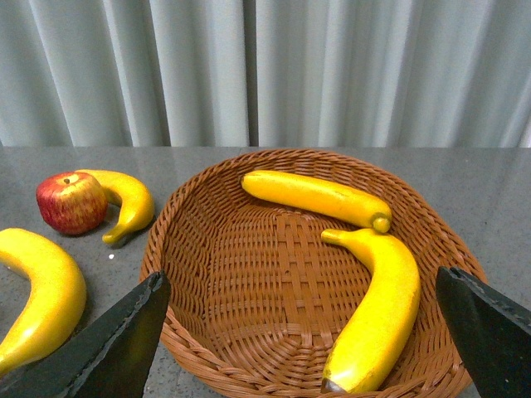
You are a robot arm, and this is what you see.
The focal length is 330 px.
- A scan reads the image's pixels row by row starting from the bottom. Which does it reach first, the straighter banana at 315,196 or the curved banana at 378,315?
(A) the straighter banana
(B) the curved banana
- (B)
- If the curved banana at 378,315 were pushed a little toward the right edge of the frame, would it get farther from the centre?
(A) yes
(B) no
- (A)
